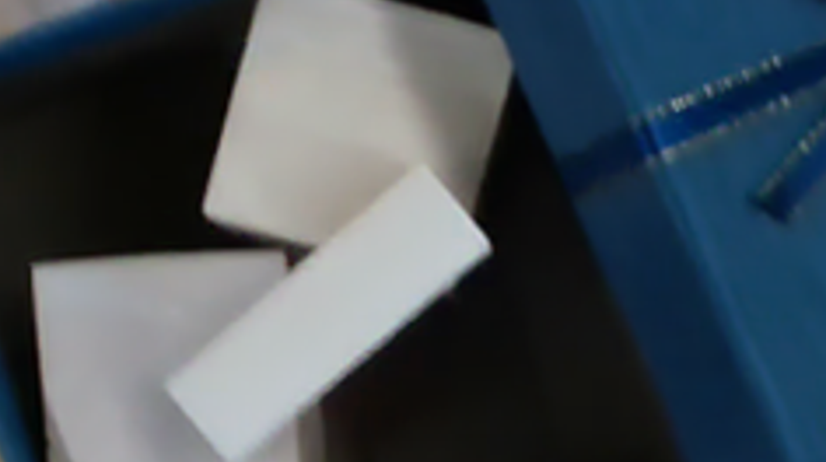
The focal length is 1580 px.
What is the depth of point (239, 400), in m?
0.347
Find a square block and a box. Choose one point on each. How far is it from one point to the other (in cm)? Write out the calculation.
Square block: at (376, 75), depth ≈ 36.1 cm
Box: at (712, 323), depth ≈ 32.6 cm
Gap across the image ≈ 9.1 cm
Depth gap = 36.1 − 32.6 = 3.5 cm
Distance = √(gap across the image² + depth gap²) = √(9.1² + 3.5²) = 9.7 cm
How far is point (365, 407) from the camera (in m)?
0.422
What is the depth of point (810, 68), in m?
0.340
